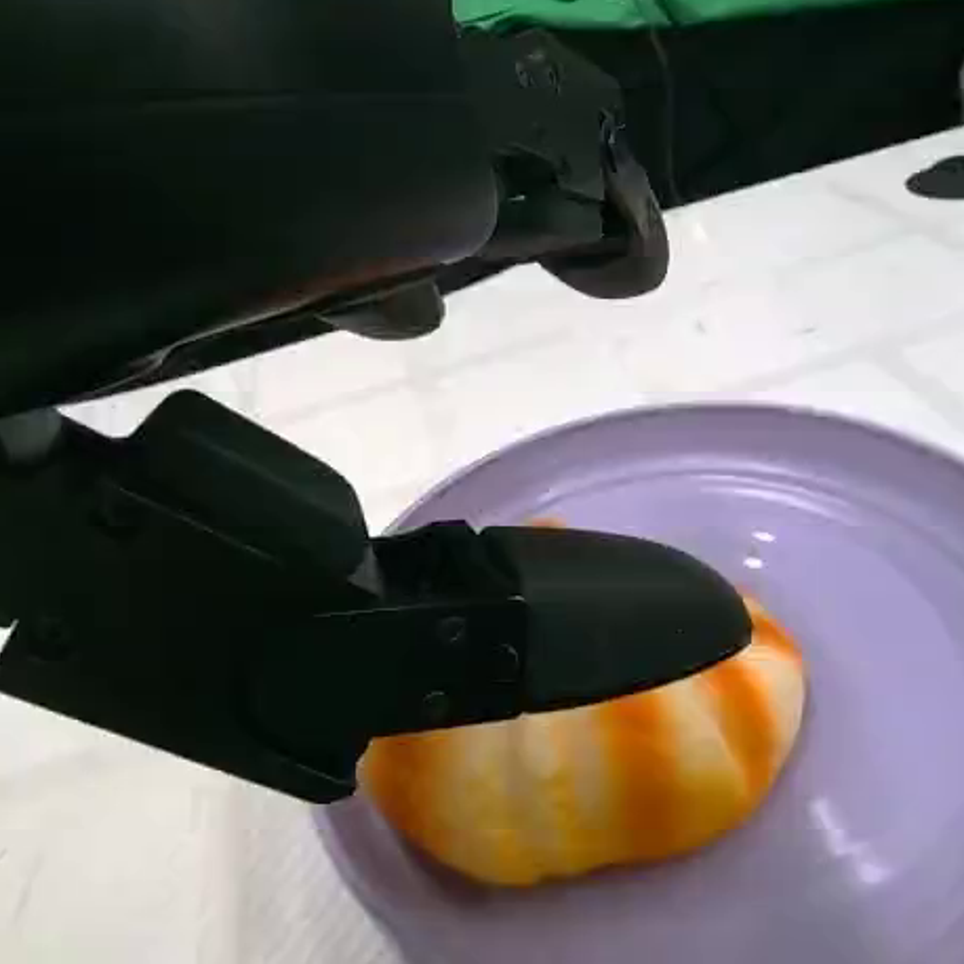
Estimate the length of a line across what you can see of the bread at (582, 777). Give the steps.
Physical size ~ 9.7 cm
Edges: (415, 843), (805, 691)
Size in pixels = sqrt((805 - 415)**2 + (843 - 691)**2) = 419 px
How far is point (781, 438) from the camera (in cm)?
27.7
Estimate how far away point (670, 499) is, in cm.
28.0
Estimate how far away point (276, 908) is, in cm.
19.7
